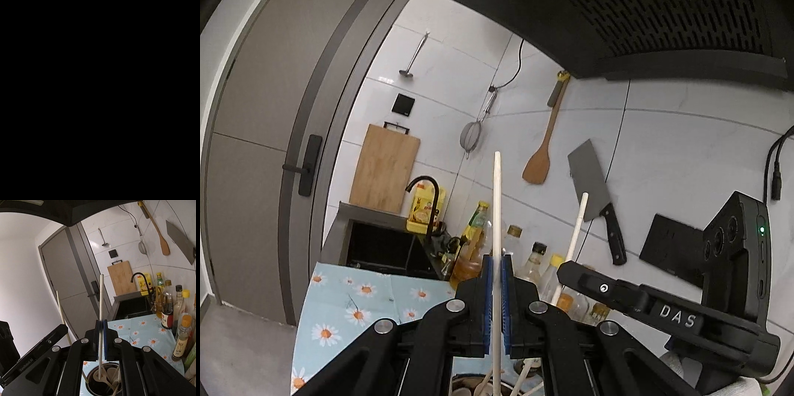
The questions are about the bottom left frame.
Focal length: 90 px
<question>Relative to the camera, is the black sink located at (133, 307) farther off than the utensil holder located at (92, 371)?</question>
<answer>Yes</answer>
<question>Range to the daisy-print cloth located at (143, 332), in cm? Just the number.</question>
<answer>45.4</answer>
<question>does the faucet located at (146, 280) sit closer to the lens than the wooden cutting board located at (121, 278) does</question>
<answer>Yes</answer>
<question>Who's closer to the camera, the spot at pixel (150, 259) or the spot at pixel (53, 296)?</question>
<answer>spot at pixel (150, 259)</answer>
<question>Compared with the spot at pixel (109, 254), is the spot at pixel (41, 302) closer to the camera?</question>
<answer>No</answer>
<question>How far from the camera would you say the spot at pixel (82, 252) is, in cm? Just the number.</question>
<answer>109.2</answer>
<question>Compute the norm of the vector from the utensil holder located at (92, 371) to the black sink located at (133, 307). Answer in cm. Just the number.</question>
<answer>92.9</answer>
<question>Compute the depth of the spot at pixel (120, 319) in camera coordinates. Answer in cm. Just the number.</question>
<answer>67.6</answer>
